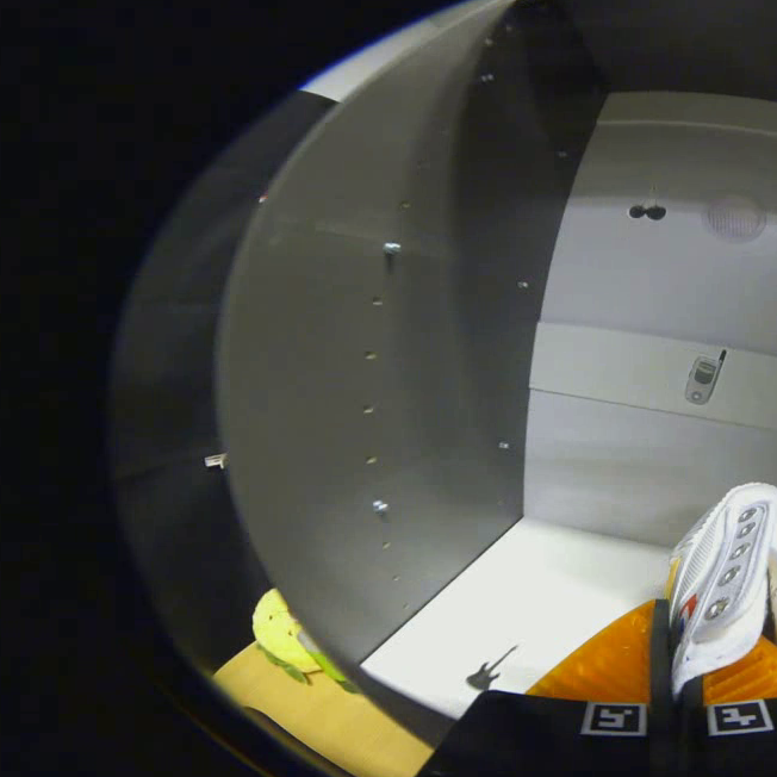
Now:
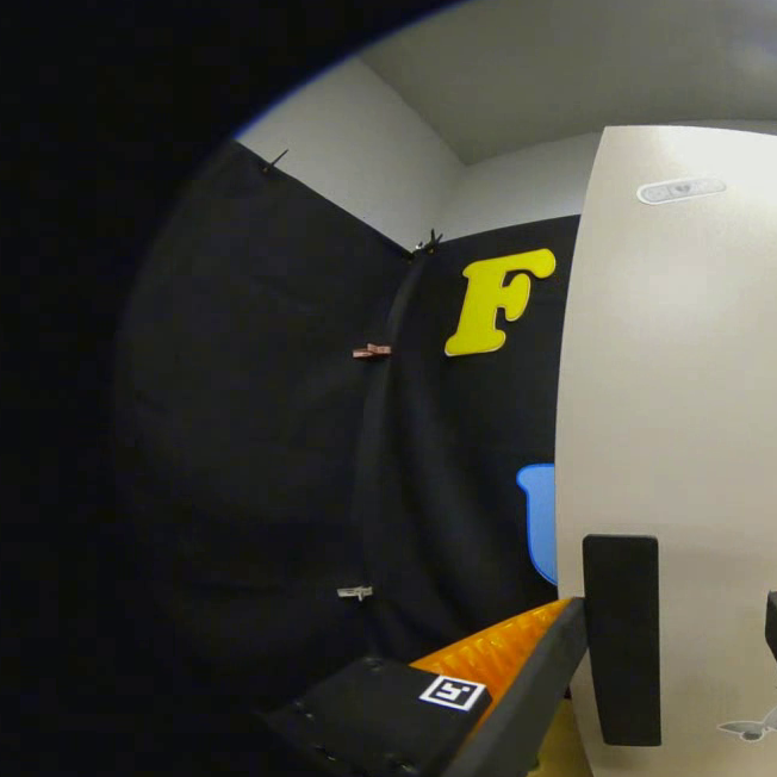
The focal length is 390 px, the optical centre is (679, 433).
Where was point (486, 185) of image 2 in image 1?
out of view
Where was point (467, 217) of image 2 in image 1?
out of view
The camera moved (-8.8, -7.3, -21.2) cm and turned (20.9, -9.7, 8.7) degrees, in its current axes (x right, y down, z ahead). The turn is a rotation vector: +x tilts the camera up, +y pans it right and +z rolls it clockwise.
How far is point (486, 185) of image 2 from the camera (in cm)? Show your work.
Match in image 1: out of view, so can't triangulate
Depth by eye ≈ 96.7 cm
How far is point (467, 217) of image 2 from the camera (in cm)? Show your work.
Match in image 1: out of view, so can't triangulate
Depth by eye ≈ 91.2 cm
